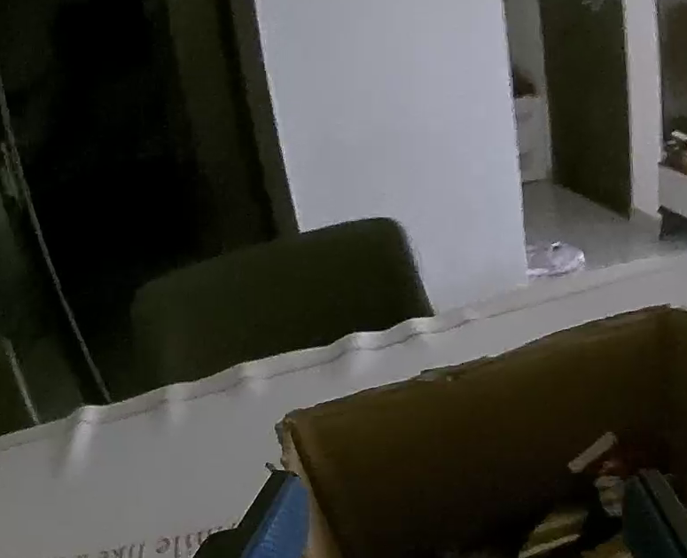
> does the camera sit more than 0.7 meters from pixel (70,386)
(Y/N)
Y
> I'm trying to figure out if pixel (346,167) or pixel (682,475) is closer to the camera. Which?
Pixel (682,475) is the nearer one.
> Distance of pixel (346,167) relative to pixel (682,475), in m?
They're about 1.13 meters apart.
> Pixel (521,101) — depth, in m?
Estimated at 3.24 meters.
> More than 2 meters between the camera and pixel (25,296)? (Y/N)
N
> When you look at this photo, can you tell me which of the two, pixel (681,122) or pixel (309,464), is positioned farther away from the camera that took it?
Farther: pixel (681,122)
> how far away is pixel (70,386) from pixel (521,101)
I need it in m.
About 2.98 meters, straight-line.
